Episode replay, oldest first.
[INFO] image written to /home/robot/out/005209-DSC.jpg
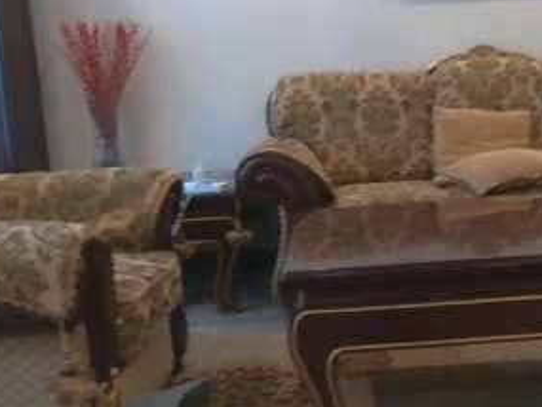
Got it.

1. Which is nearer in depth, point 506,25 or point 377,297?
point 377,297
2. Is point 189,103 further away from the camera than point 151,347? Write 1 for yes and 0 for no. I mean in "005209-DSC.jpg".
1
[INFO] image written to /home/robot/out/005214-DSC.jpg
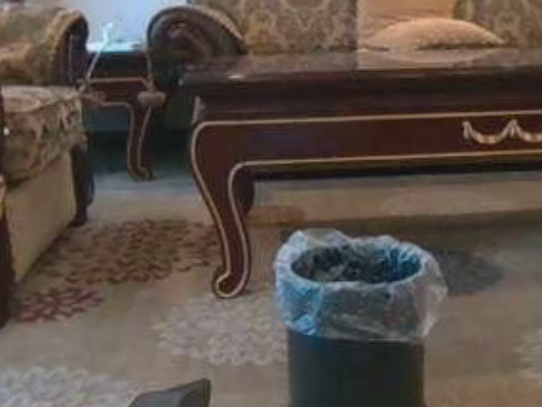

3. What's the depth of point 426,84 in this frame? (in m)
1.63 meters
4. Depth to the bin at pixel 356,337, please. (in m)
1.06 meters
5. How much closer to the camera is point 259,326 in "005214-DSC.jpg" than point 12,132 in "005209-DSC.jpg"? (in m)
1.90 meters
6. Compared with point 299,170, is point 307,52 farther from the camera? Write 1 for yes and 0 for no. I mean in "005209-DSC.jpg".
1
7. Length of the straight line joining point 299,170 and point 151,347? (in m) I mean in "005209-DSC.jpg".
1.03 meters
